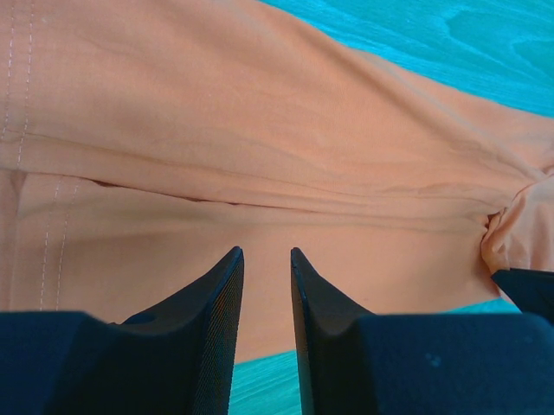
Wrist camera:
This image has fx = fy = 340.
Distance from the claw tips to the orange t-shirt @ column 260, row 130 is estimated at 83 mm.
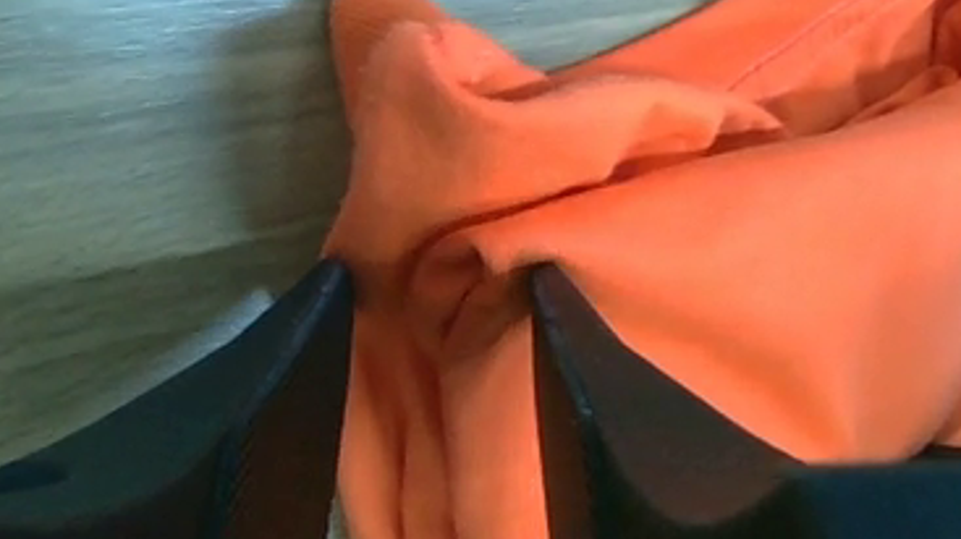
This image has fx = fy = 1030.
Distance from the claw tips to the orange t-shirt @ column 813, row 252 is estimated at 71 mm.
